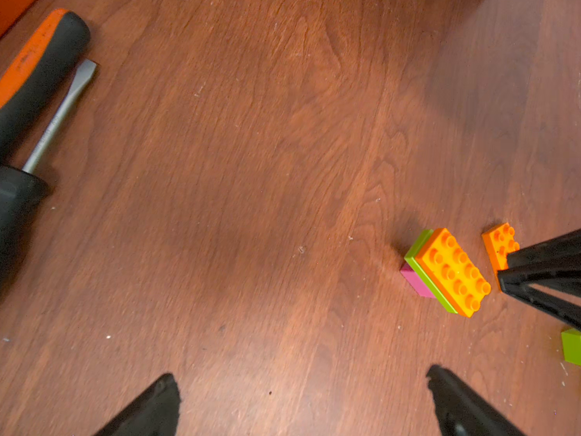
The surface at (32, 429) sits 15.0 cm from the camera.
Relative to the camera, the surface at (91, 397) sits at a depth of 15.8 cm.
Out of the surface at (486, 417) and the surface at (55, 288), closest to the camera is the surface at (486, 417).
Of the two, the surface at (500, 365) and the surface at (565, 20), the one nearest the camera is the surface at (500, 365).
